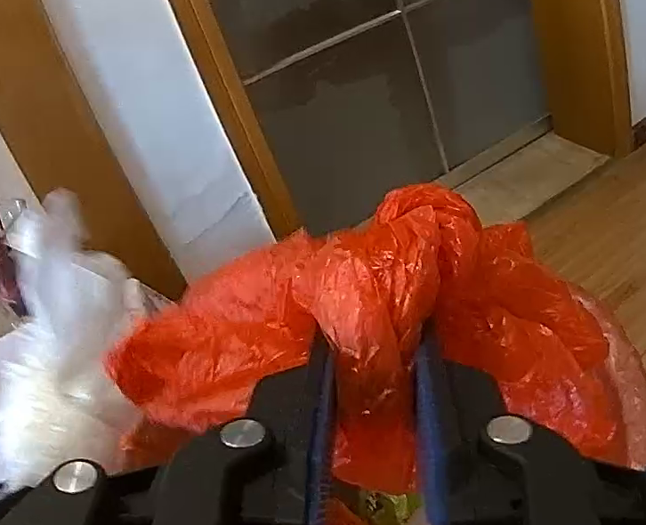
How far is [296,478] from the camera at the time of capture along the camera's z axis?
7.6cm

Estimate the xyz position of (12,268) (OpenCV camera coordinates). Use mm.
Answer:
(-406, 20, 637)

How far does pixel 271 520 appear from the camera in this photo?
0.227ft

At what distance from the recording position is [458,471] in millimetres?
75

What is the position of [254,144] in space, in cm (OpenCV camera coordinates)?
(-12.7, -21.1, 97.4)

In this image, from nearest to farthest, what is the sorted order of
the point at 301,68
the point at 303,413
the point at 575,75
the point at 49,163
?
1. the point at 303,413
2. the point at 49,163
3. the point at 301,68
4. the point at 575,75

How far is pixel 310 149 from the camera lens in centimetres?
137.2

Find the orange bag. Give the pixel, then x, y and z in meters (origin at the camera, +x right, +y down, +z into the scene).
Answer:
[404,270], at (0.017, 0.002, 0.114)

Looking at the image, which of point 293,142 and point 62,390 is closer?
point 62,390

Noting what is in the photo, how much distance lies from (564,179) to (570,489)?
5.131ft

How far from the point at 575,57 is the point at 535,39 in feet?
0.57

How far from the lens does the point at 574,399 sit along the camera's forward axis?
11.7 cm

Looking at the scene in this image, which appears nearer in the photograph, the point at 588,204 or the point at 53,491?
the point at 53,491

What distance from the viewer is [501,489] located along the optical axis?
71 millimetres

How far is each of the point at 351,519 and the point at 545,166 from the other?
140.2 centimetres

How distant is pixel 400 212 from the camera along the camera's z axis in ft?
0.43

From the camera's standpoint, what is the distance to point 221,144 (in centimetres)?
97.3

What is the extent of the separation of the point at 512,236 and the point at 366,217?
1.41 m
